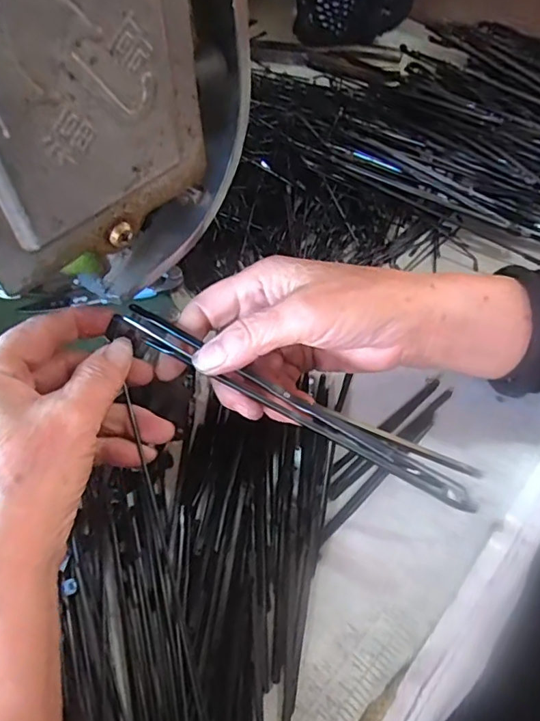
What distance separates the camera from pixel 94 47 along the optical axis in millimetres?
142

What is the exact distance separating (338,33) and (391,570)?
0.50 m

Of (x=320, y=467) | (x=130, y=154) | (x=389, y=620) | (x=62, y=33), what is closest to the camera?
(x=62, y=33)

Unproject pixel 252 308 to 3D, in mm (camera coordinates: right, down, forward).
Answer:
(-9, -26, 269)

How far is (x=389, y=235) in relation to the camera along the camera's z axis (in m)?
0.39

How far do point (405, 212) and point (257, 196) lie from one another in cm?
11.2

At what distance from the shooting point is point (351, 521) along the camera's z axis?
28.1 cm

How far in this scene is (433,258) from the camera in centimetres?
38.5

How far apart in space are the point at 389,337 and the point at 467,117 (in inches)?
11.37

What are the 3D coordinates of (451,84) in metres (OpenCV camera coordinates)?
(0.163, -0.247, 0.481)

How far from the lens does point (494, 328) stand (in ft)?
0.87

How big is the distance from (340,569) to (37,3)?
0.832ft

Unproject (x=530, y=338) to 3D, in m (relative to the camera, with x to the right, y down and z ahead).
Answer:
(0.132, -0.011, 0.271)

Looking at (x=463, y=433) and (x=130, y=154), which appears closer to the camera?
(x=130, y=154)

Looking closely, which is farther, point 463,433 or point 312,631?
point 463,433

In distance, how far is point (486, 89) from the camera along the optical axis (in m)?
0.47

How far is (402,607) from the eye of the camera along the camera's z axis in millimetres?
259

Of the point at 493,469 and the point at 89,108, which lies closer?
the point at 89,108

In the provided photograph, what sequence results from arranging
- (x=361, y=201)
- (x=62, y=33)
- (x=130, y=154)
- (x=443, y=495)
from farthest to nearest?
(x=361, y=201), (x=443, y=495), (x=130, y=154), (x=62, y=33)

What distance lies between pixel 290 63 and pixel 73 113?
436 mm

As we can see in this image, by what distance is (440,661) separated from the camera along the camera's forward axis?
0.797 ft

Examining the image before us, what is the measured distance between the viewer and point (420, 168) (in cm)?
40.7

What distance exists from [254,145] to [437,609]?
0.34 m
